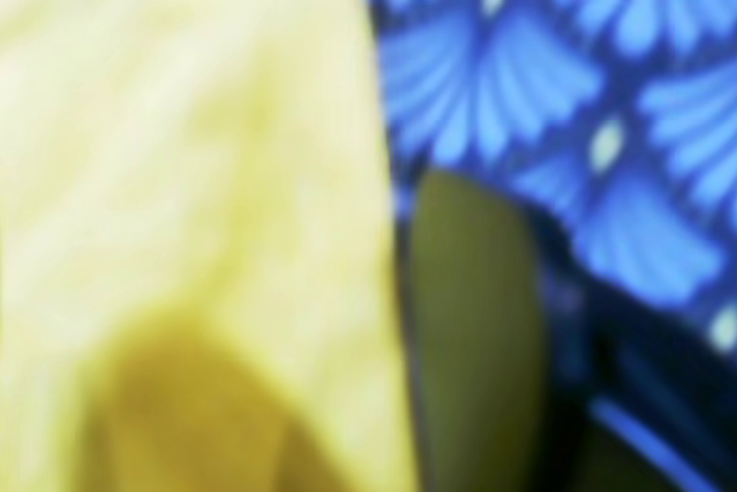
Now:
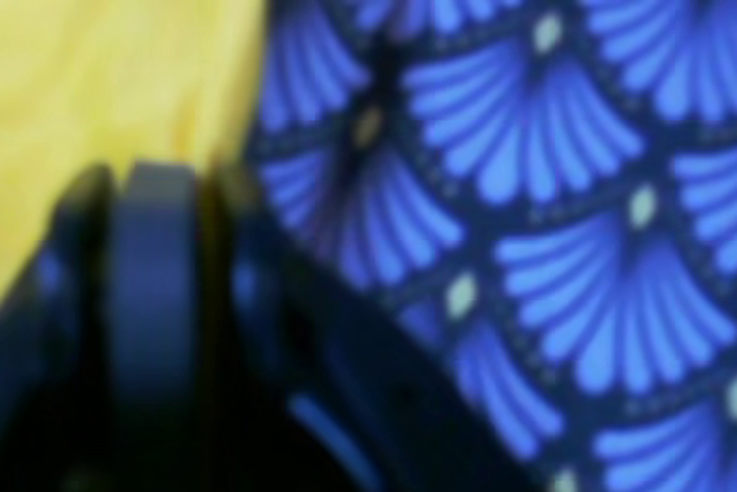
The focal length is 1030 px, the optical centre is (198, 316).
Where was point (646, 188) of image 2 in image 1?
[729, 310]
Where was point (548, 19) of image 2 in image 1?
[607, 131]
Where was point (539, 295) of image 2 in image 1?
hidden
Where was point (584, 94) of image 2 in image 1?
[651, 214]
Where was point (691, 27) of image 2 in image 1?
out of view
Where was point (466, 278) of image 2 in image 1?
hidden
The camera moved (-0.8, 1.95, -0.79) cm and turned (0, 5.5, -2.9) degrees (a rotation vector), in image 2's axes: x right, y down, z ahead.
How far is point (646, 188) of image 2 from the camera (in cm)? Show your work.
Same point in image 1: (729, 310)
Lens distortion: small
Without the rotation = (729, 310) rotated by (0, -5.5, 2.9) degrees = (609, 334)
Shift in y = 334 − 188 = 146 px
Pixels from centre = 334 − 316 = 18 px
Depth = (focal length × move down − pixels from centre × move ahead) / shift = (1030 × 1.95 − 18 × (-0.79)) / 146 = (2008.5 − (-14.22)) / 146 = 2022.72 / 146 = 13.9 cm
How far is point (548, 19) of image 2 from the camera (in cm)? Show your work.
Same point in image 1: (607, 131)
Lens distortion: small
Without the rotation = (607, 131) rotated by (0, -5.5, 2.9) degrees = (505, 155)
Shift in y = 155 − 19 = 136 px
Pixels from centre = 155 − 316 = -161 px
Depth = (focal length × move down − pixels from centre × move ahead) / shift = (1030 × 1.95 − (-161) × (-0.79)) / 136 = (2008.5 − 127.19) / 136 = 1881.31 / 136 = 13.8 cm
